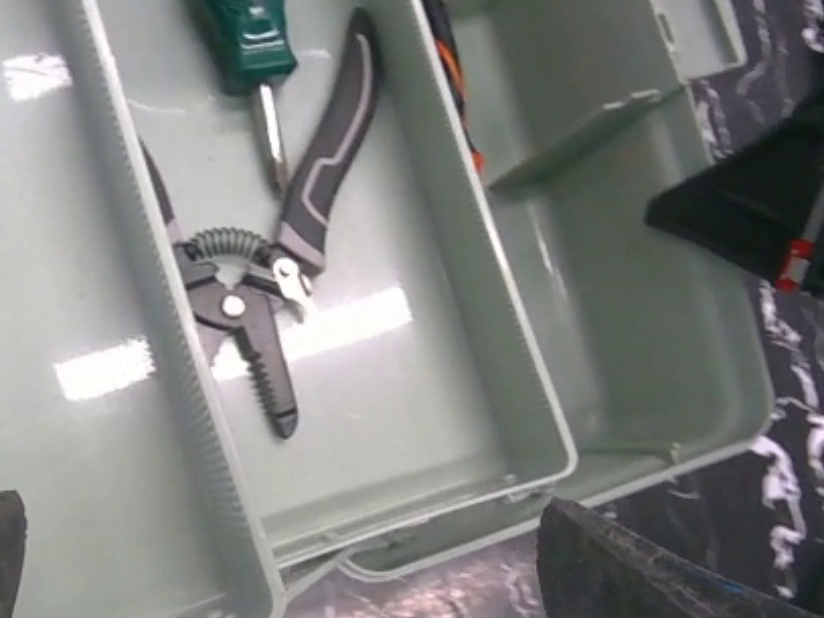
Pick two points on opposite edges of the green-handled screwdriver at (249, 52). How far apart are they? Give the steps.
True size ≈ 2.6 cm
Edges: (218, 61), (288, 42)
Size in the image = sqrt((288 - 218)^2 + (61 - 42)^2) = 73 px
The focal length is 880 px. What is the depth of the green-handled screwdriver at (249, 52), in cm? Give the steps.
Distance = focal length * true size / size in the image = 880 * 2.6 / 73 = 31.3 cm
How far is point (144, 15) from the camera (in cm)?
31.7
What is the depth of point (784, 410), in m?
0.52
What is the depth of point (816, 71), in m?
0.55
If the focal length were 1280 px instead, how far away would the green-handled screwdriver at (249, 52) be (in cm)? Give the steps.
Distance = focal length * true size / size in the image = 1280 * 2.6 / 73 = 45.6 cm
